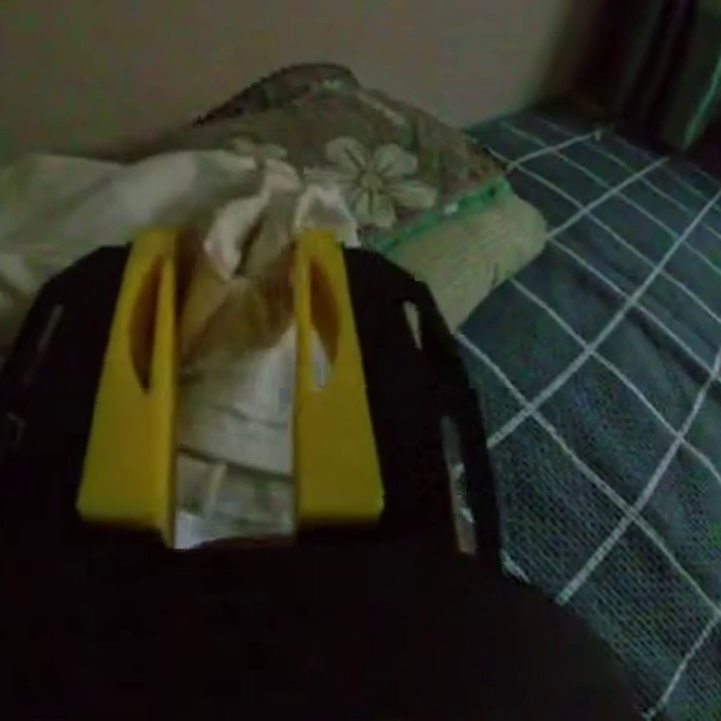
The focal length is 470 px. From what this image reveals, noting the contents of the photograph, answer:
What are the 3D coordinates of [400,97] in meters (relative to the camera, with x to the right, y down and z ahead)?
(0.102, -0.530, 0.872)

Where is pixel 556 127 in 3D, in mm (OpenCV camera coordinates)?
(527, -554, 1067)

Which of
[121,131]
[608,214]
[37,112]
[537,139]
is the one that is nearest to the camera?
[37,112]

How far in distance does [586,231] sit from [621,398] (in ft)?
1.118

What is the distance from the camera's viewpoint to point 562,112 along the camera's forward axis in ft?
3.823

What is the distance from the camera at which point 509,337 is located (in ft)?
1.858

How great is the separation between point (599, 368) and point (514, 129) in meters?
0.734

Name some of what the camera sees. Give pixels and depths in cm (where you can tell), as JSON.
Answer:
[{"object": "vest", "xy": [4, 246]}, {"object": "pillow", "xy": [362, 159], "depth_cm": 55.8}]

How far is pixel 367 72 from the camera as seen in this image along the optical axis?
2.521 feet

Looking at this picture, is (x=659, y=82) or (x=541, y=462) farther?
(x=659, y=82)

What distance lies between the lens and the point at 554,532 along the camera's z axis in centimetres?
42.8

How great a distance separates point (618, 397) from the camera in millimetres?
537

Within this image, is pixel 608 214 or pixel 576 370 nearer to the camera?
pixel 576 370

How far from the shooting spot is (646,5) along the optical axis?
1040 millimetres

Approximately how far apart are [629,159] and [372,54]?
2.246 feet

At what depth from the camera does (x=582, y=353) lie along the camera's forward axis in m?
0.571

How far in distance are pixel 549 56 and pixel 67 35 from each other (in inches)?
48.91

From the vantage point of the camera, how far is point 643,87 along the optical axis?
1.213 meters
